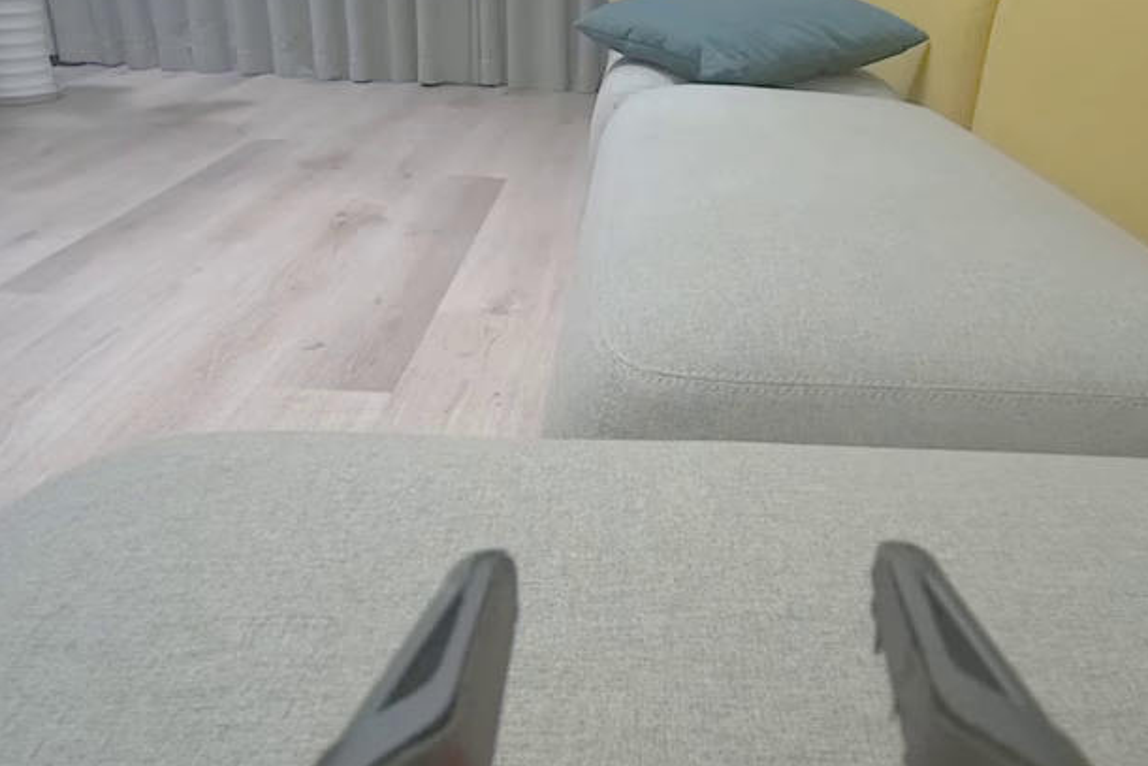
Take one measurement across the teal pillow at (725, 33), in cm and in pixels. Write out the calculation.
Actual span: about 64.8 cm
Endpoints: (580, 33), (926, 33)
Apparent span = 926 - 580 = 346 px
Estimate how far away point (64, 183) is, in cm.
204.0
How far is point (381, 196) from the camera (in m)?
2.113
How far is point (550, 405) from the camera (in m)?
0.683
